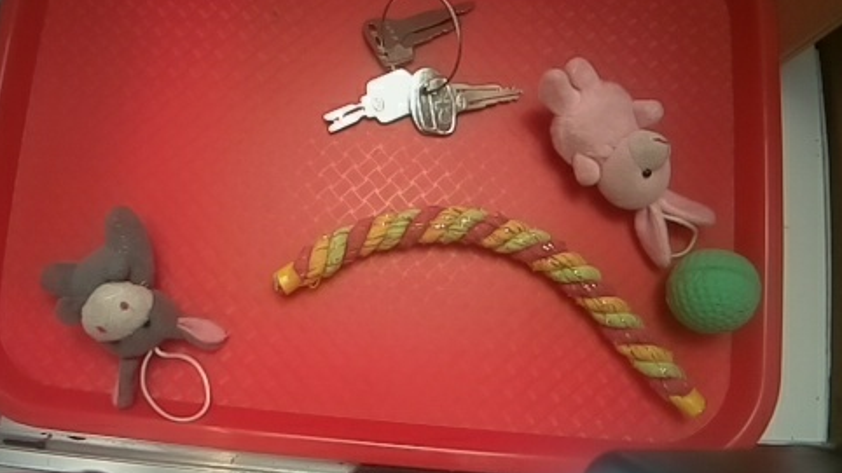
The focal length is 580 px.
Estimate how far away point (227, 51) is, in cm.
30.1
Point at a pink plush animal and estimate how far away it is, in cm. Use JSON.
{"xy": [615, 154], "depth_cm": 27.1}
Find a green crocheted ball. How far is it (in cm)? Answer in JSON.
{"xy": [711, 290], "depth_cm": 25.6}
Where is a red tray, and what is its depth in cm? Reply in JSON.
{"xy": [198, 74], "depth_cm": 30.1}
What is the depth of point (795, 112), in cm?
29.4
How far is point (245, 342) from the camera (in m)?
0.29
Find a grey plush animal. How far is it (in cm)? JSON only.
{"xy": [121, 302], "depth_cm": 26.5}
